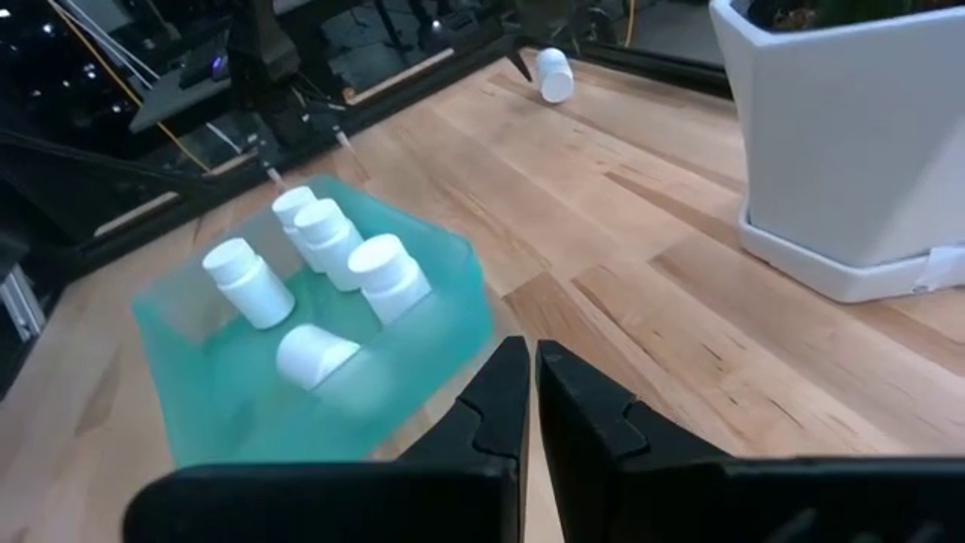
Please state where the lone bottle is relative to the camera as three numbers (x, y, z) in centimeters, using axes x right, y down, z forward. [6.7, -22.1, 53.9]
